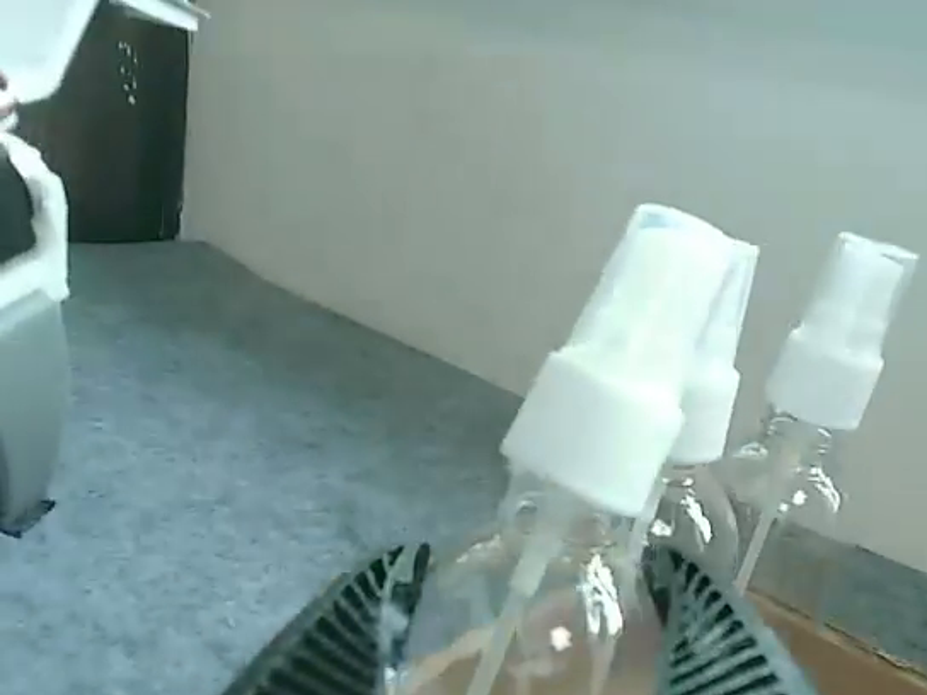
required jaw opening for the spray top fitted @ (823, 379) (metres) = 0.019
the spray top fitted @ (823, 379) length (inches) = 1.7
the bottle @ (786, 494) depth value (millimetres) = 184
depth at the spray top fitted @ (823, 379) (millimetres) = 175
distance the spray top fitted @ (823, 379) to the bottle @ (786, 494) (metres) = 0.029
